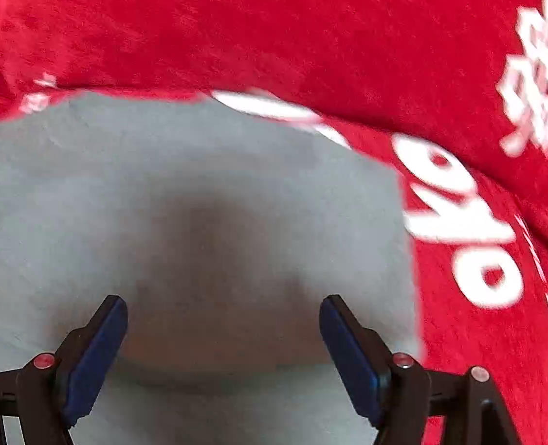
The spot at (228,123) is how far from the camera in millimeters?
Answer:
216 millimetres
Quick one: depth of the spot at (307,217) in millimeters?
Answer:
174 millimetres
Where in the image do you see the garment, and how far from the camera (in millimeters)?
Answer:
(156,191), 162 millimetres
